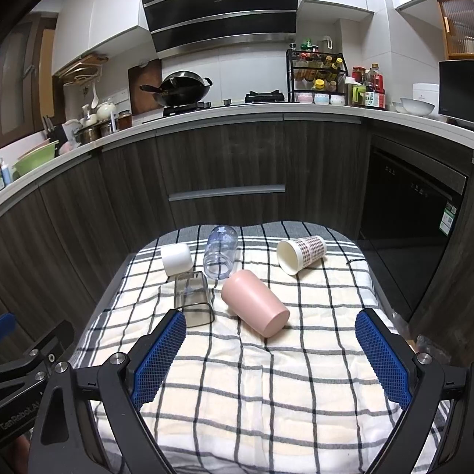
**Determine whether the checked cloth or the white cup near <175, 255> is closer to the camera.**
Going with the checked cloth.

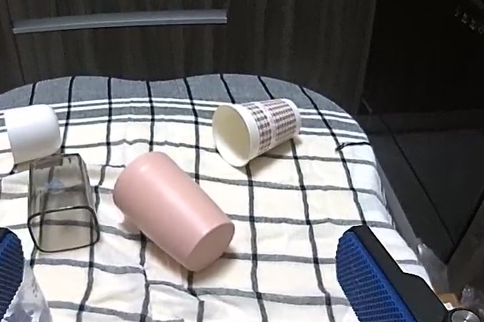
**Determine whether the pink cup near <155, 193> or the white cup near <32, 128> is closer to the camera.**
Going with the pink cup.

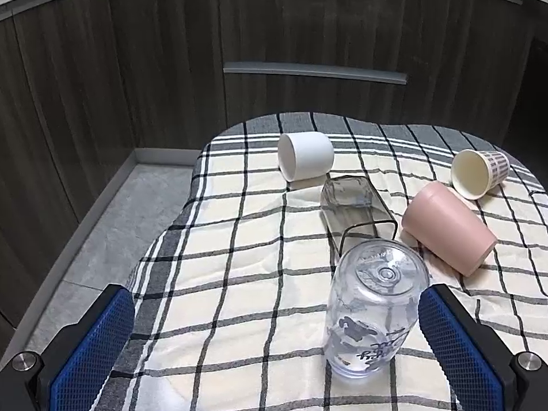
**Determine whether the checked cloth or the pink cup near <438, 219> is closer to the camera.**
Going with the checked cloth.

